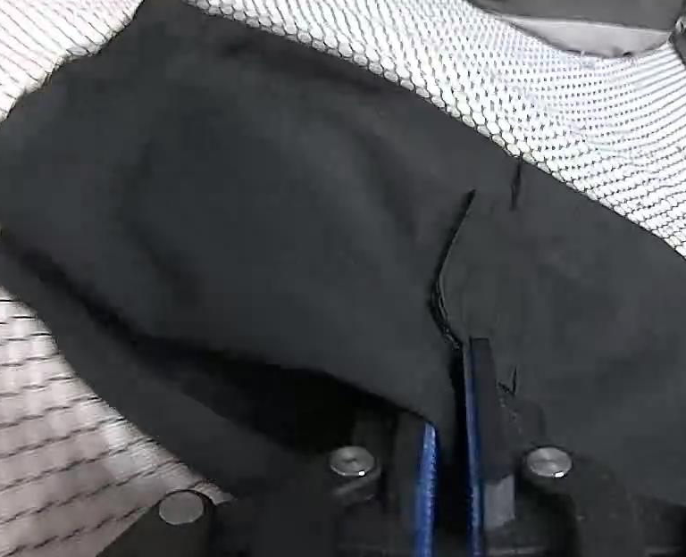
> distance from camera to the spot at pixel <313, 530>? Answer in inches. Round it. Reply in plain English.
The spot at pixel <313, 530> sits 3 in from the camera.
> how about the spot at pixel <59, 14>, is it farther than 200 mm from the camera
Yep
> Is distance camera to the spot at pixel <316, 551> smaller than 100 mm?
Yep
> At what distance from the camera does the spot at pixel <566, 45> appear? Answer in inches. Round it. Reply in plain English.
Measured from the camera, the spot at pixel <566, 45> is 18 in away.
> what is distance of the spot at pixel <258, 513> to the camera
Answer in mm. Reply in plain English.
The spot at pixel <258, 513> lies at roughly 78 mm from the camera.
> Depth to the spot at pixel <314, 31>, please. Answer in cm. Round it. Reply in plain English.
Measured from the camera, the spot at pixel <314, 31> is 34 cm away.
